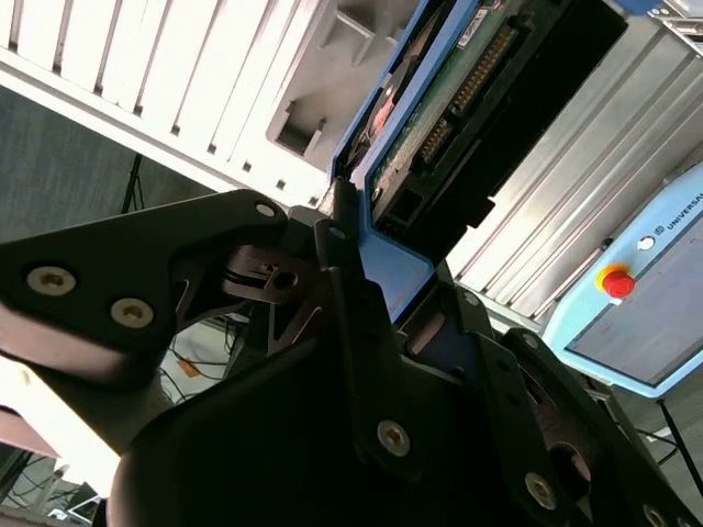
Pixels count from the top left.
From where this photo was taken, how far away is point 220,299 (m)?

~0.107m

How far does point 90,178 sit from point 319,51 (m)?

~1.209m

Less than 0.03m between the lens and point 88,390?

No

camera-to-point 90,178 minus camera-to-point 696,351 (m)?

~0.777m

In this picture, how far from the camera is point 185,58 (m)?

~0.409m

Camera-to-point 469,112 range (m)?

~0.121m

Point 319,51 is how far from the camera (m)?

~0.396m

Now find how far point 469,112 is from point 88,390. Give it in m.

~0.111m

